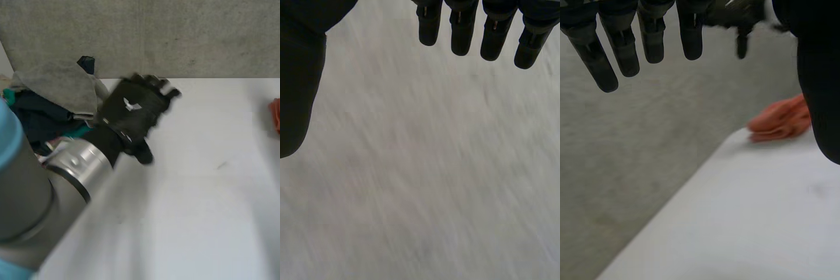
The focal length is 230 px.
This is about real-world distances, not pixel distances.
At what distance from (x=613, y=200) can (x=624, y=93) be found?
1.137 feet

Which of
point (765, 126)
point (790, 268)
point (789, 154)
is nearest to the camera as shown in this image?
point (790, 268)

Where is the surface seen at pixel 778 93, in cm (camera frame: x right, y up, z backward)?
(43.9, 26.2, -129.5)

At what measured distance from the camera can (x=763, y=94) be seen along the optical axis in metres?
1.212

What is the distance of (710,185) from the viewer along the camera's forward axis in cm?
65.9

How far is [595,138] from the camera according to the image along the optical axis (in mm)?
674

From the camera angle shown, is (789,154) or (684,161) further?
(684,161)

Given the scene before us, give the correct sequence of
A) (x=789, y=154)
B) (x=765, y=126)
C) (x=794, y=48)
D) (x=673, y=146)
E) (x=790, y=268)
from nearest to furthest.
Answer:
(x=790, y=268), (x=789, y=154), (x=765, y=126), (x=673, y=146), (x=794, y=48)

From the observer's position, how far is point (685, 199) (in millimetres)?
688

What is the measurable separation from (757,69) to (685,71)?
48.6 cm

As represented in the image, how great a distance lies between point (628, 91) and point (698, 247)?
1.796 ft

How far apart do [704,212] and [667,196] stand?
25.6cm

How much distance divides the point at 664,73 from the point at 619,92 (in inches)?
7.92

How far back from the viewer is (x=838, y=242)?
284 millimetres

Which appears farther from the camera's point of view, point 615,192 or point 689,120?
point 689,120

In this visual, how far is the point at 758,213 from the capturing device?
1.383ft

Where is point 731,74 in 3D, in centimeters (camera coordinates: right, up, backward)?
(14.8, 31.2, -109.2)

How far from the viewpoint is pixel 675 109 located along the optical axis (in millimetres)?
863

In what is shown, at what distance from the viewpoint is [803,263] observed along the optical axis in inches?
11.31

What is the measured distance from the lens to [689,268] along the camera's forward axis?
0.406 meters

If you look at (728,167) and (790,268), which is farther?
(728,167)

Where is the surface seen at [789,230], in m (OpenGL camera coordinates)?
(0.136, -0.138, -0.345)

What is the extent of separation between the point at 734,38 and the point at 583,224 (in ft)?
3.444
